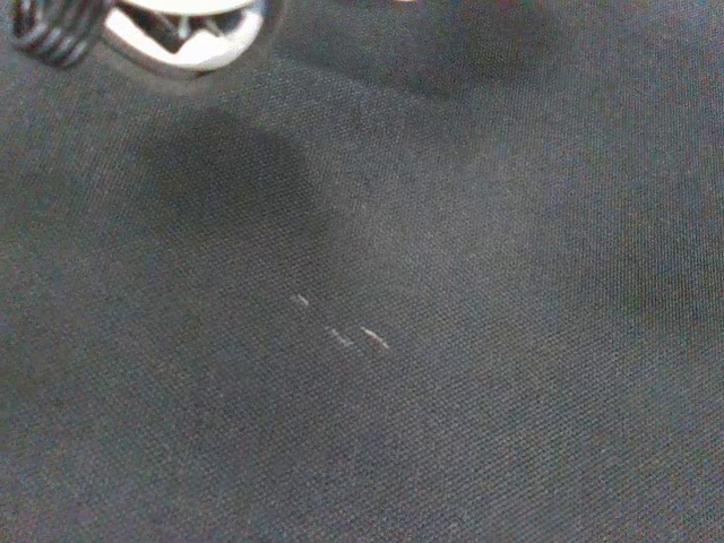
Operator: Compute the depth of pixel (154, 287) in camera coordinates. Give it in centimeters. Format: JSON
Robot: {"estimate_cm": 12.3}
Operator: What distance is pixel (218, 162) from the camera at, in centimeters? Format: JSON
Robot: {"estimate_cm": 13.5}
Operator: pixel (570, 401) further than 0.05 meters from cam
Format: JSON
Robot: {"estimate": true}
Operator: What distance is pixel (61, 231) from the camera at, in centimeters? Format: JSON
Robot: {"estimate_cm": 12.3}
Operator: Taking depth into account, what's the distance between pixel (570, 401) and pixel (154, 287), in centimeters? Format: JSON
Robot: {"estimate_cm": 7.9}
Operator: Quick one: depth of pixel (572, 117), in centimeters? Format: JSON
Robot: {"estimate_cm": 15.7}
